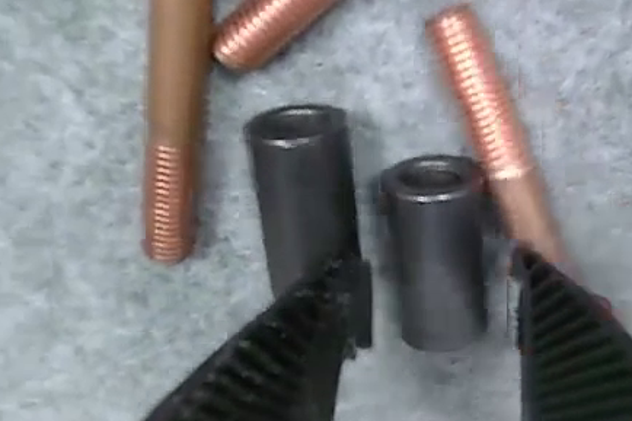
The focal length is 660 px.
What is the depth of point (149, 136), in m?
0.114
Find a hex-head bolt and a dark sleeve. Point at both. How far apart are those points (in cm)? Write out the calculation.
Hex-head bolt: at (178, 63), depth ≈ 10.6 cm
Dark sleeve: at (437, 244), depth ≈ 11.3 cm
Difference in the image plane ≈ 5.1 cm
Depth difference = 11.3 - 10.6 = 0.7 cm
Straight-line distance = √(difference in the image plane² + depth difference²) = √(5.1² + 0.7²) = 5.1 cm
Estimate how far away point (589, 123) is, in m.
0.114
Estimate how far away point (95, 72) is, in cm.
11.4
